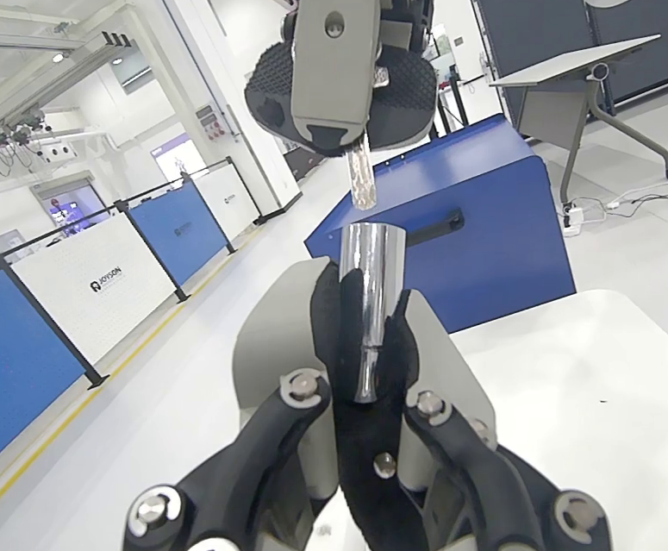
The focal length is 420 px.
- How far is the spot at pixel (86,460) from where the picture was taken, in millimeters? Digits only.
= 2258
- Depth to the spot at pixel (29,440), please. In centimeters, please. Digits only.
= 289.2
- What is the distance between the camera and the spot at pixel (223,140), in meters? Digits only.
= 6.374
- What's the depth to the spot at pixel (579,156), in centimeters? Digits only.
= 305.7
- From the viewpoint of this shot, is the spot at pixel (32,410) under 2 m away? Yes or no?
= No
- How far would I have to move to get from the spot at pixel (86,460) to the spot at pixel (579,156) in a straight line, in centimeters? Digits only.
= 386.7
